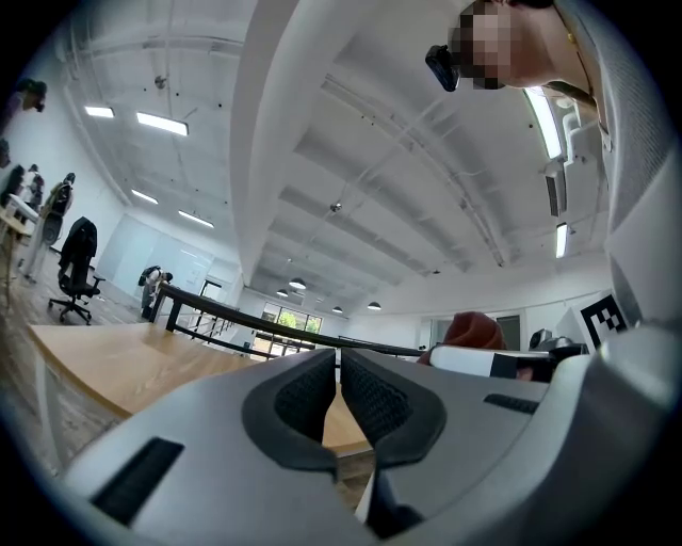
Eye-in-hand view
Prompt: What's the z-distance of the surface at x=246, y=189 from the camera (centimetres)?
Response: Approximately 154.1 centimetres

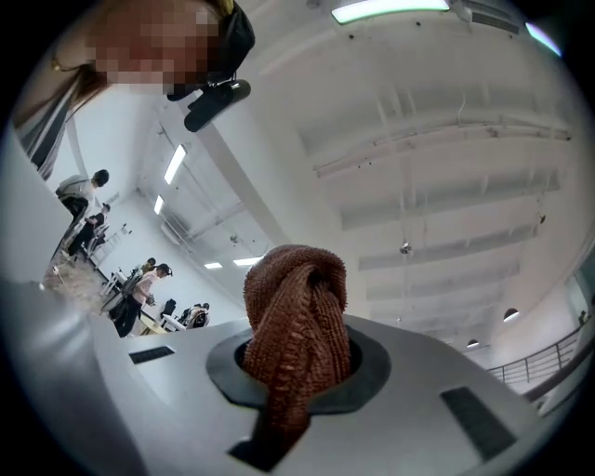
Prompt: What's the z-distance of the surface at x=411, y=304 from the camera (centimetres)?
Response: Approximately 377.2 centimetres

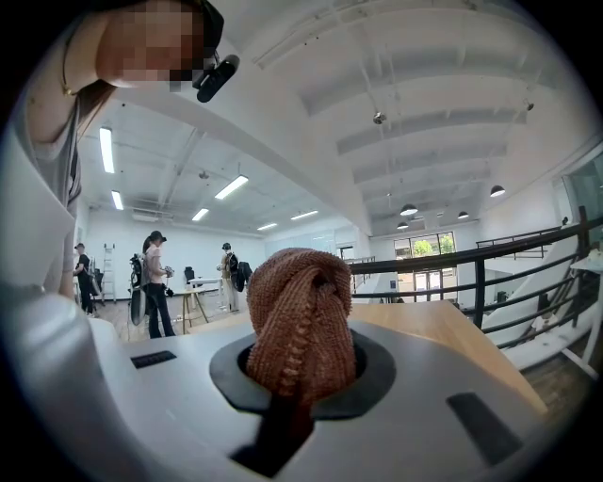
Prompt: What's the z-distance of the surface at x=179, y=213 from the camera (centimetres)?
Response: Approximately 481.3 centimetres

